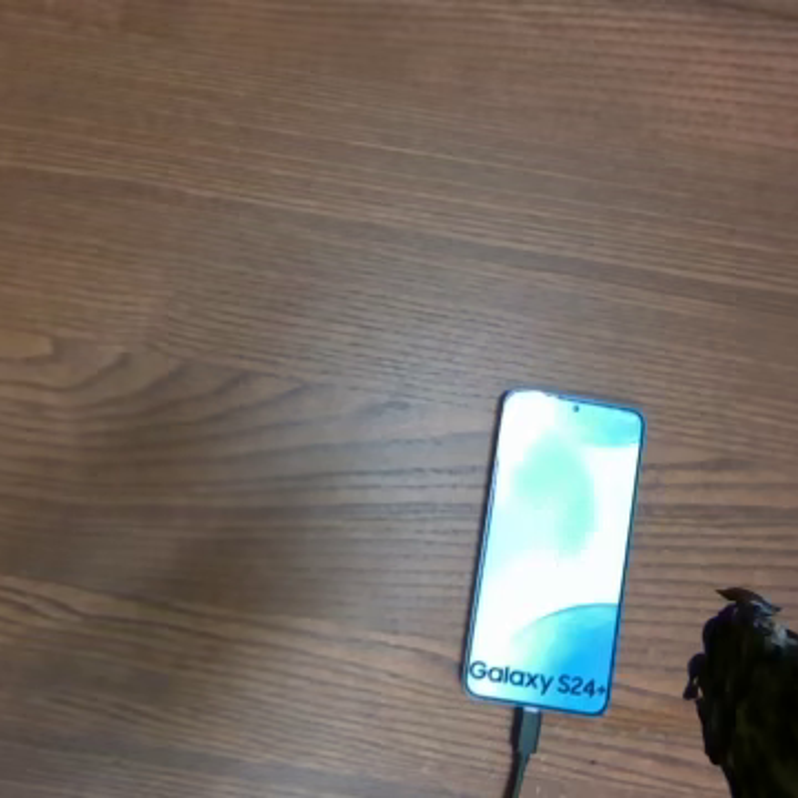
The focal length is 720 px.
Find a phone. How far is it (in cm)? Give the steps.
Location: (544, 621)
Opposite edges: (533, 705), (576, 398)
Size in pixels = sqrt((576 - 533)^2 + (705 - 398)^2) = 310 px
Physical size ≈ 15.7 cm
Distance from the camera = focal length * physical size / size in pixels = 720 * 15.7 / 310 = 36.5 cm
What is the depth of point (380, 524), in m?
0.372
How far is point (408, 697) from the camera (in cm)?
36.5
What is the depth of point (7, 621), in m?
0.360
